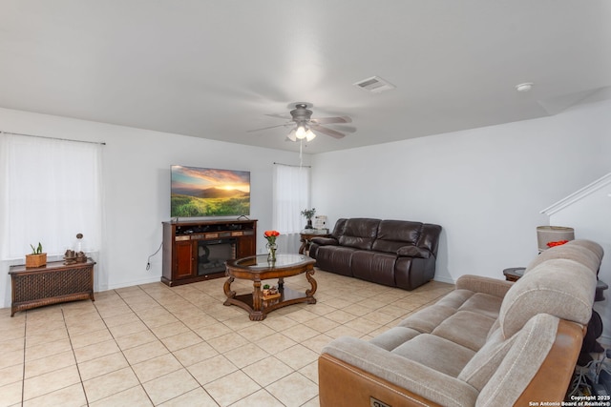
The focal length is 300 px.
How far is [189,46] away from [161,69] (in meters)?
0.54

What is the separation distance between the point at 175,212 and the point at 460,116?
4511 mm

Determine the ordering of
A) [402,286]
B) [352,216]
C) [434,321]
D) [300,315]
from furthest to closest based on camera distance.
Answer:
1. [352,216]
2. [402,286]
3. [300,315]
4. [434,321]

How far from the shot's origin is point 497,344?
4.01 ft

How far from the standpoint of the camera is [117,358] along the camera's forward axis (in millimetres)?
2566

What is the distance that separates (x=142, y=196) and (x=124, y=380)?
318cm

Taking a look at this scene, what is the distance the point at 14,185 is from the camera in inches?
149

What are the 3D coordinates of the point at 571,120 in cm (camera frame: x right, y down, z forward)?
(332, -104, 374)

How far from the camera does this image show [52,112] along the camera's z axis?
12.8 ft

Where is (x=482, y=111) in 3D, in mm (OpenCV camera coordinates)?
(2223, -1150, 3754)

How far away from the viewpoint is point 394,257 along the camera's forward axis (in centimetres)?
461

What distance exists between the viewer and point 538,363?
3.14ft

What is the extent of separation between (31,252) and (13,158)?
122cm

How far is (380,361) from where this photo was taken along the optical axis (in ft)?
4.35

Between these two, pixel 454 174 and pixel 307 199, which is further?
pixel 307 199

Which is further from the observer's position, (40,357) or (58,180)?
(58,180)

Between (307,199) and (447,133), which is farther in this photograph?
(307,199)

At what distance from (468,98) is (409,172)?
2.27m

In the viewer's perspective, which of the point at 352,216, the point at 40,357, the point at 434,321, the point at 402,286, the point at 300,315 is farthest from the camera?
the point at 352,216

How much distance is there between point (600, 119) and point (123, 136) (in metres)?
6.37

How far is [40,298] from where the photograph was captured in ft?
11.9

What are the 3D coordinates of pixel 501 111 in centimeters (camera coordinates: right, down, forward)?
(243, -115, 371)

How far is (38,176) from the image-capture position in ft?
12.9
